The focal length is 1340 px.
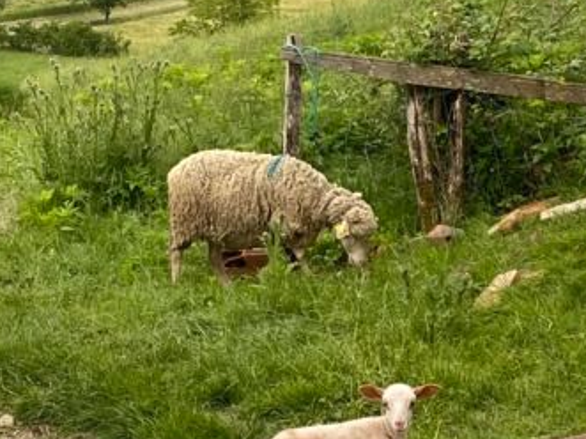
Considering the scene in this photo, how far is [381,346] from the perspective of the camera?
8.26 metres

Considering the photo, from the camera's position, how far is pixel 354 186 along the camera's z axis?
1198 cm

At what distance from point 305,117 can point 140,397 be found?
18.7 feet

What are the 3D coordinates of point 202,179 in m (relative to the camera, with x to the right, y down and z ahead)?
(-0.73, -0.32, 10.87)

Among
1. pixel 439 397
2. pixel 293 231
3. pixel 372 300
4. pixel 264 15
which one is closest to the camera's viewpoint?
pixel 439 397

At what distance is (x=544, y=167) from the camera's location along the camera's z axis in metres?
11.4

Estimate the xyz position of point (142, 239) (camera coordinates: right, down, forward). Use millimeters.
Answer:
(-1306, 177, 11625)

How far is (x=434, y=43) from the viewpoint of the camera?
11.5 m

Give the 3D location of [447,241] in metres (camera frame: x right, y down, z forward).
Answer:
(1.20, 0.17, 10.51)

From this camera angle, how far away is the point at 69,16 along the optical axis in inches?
2344

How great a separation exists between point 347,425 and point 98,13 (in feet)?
183

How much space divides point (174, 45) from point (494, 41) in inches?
621

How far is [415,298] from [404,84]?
2.98 meters

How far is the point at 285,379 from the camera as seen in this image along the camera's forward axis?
799cm

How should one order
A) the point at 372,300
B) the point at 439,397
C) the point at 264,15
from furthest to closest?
1. the point at 264,15
2. the point at 372,300
3. the point at 439,397

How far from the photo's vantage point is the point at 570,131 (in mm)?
11456

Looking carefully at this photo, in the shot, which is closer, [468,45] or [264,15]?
[468,45]

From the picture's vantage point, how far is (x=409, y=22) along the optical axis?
12709 mm

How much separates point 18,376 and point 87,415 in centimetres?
70

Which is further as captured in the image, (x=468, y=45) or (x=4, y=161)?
(x=4, y=161)

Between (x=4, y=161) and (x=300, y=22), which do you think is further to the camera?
(x=300, y=22)

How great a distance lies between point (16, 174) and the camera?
14.3 metres

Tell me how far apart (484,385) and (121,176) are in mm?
5983
